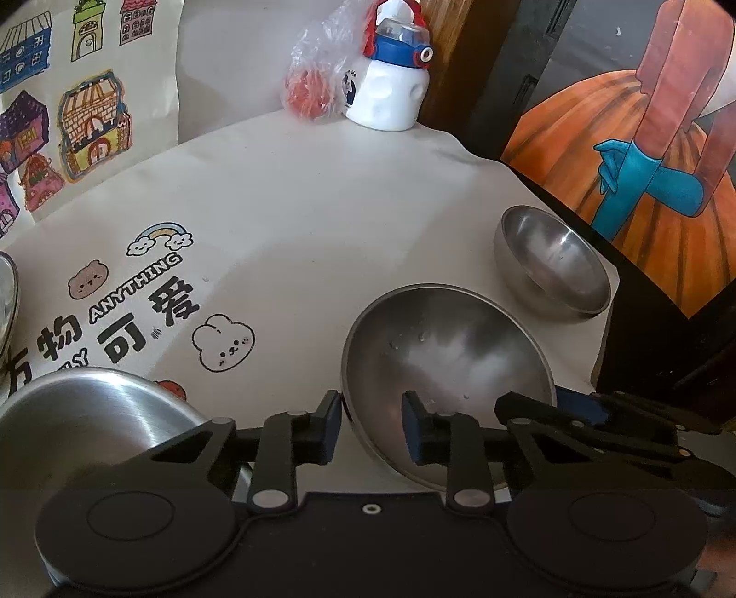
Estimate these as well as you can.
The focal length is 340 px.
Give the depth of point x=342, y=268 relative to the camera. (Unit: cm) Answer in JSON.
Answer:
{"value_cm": 27}
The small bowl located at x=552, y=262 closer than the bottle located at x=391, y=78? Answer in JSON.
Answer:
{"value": true}
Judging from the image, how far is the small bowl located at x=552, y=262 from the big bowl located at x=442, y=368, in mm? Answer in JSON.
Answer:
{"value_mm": 187}
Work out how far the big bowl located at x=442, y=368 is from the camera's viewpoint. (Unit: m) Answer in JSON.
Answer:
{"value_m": 0.20}
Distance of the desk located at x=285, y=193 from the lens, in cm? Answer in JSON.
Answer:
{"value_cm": 30}
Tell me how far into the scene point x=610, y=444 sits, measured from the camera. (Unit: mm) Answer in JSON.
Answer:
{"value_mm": 115}
